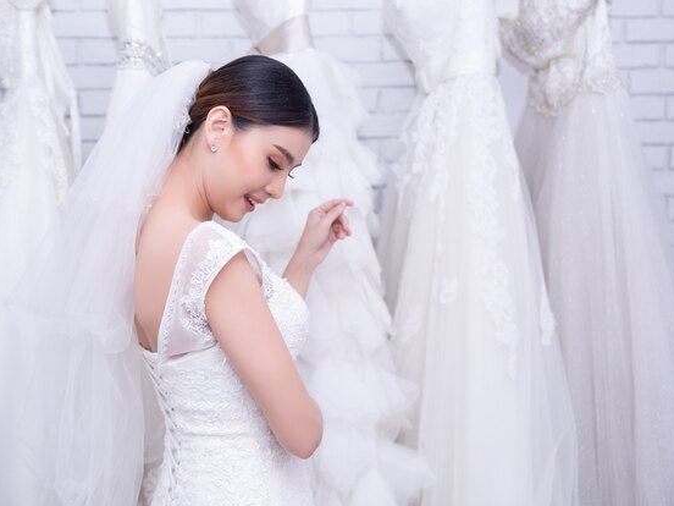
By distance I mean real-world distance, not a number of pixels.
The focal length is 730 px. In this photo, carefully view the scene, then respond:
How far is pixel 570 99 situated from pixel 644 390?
2.20 ft

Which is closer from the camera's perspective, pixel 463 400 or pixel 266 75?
pixel 266 75

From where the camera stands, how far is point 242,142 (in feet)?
3.71

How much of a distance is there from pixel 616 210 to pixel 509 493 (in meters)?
0.66

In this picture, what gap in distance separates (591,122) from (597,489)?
82 centimetres

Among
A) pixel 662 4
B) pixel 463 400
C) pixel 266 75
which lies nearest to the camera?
pixel 266 75

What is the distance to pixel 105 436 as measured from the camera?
4.03 feet

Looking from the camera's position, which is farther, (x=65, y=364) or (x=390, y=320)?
(x=390, y=320)

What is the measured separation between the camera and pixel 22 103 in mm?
1579

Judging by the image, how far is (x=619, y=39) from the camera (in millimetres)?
2041

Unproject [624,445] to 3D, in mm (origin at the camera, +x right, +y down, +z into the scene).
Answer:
(628, 420, 1585)

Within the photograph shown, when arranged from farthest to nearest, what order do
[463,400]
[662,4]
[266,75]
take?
1. [662,4]
2. [463,400]
3. [266,75]

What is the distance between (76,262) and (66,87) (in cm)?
66

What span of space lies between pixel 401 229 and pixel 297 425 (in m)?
0.73

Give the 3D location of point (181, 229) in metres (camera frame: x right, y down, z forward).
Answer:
(-0.24, -0.04, 1.10)

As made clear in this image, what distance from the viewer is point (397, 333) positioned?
62.9 inches

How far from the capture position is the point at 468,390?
146 cm

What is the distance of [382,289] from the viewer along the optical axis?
168cm

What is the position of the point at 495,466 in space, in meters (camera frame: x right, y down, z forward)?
(0.31, 0.42, 1.43)

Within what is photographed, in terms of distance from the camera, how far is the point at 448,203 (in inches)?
61.3

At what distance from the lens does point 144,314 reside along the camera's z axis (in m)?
1.14

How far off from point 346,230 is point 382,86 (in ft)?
2.56

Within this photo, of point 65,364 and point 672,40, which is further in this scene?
point 672,40
